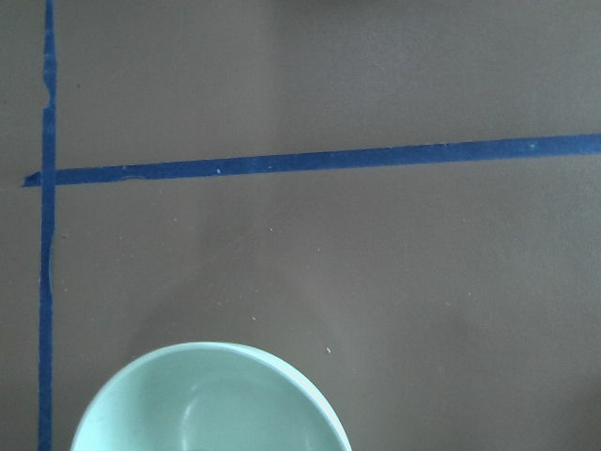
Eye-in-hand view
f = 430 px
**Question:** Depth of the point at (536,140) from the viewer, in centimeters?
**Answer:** 22.3 cm

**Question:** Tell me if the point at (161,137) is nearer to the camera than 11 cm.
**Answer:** no

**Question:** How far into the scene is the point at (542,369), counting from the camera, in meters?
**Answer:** 0.217 m

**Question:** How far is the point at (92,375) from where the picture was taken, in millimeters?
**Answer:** 262 mm

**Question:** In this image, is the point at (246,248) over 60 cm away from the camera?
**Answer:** no

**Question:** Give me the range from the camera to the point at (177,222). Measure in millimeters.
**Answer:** 257 mm

